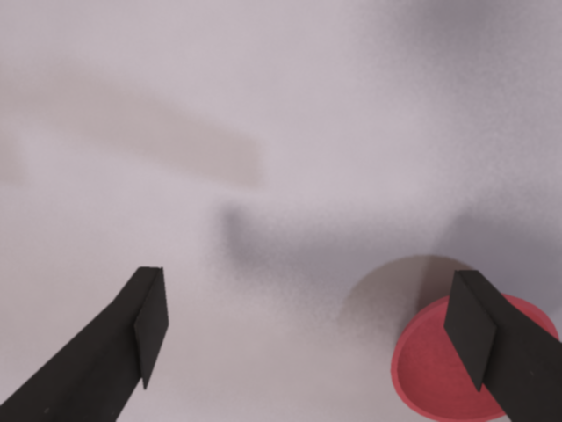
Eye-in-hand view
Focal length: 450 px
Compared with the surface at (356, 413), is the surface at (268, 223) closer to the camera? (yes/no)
yes

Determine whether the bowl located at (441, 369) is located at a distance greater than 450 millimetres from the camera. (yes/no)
no

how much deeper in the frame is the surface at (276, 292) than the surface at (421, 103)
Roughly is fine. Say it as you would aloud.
thirty-seven millimetres

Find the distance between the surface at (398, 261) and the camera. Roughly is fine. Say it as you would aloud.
two hundred nine millimetres

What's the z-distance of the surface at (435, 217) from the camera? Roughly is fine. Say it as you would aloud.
two hundred millimetres

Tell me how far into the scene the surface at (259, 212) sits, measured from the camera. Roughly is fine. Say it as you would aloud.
two hundred millimetres

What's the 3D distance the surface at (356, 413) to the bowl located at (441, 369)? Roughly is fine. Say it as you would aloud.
fifty-four millimetres

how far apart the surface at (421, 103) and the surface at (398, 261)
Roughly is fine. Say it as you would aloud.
seventy-three millimetres

